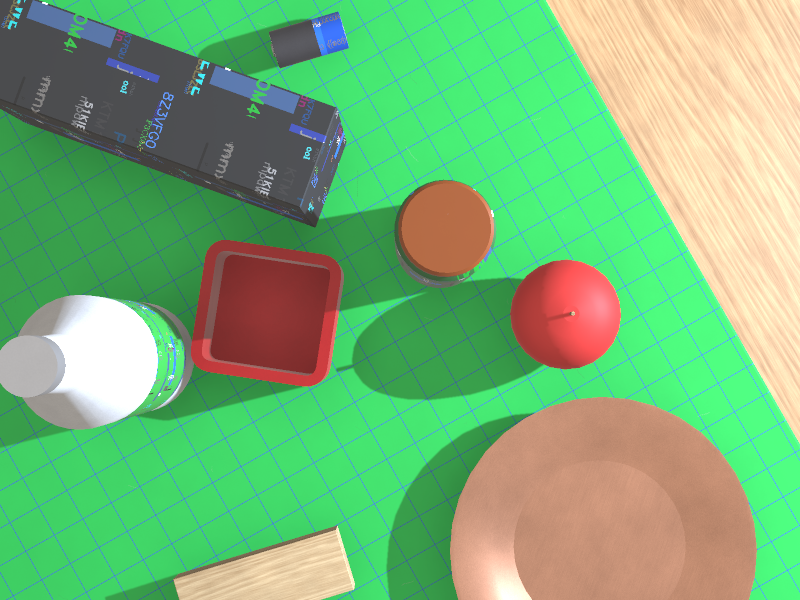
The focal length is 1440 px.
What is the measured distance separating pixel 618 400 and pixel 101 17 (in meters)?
0.445

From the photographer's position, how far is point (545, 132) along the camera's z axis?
999 mm

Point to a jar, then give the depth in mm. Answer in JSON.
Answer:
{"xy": [444, 233], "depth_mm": 855}

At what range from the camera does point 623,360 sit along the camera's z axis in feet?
3.264

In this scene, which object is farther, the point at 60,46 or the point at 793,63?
the point at 793,63

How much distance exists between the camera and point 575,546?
0.988 m

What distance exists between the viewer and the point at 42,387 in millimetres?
694

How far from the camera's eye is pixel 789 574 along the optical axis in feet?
3.252

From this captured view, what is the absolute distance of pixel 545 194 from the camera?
39.29 inches

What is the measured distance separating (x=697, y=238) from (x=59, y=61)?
1.163 metres

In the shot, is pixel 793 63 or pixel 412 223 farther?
pixel 793 63

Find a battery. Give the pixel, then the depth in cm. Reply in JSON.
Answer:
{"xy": [308, 40], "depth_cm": 97.5}

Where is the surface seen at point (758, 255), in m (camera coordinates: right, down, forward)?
(0.462, -0.057, 1.850)

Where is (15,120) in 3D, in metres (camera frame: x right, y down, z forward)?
(-0.268, -0.125, 0.999)

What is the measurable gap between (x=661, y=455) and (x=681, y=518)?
0.047 meters

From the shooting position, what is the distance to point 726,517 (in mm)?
976

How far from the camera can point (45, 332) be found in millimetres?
765

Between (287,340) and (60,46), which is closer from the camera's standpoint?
(60,46)

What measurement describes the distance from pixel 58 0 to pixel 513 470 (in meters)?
0.454
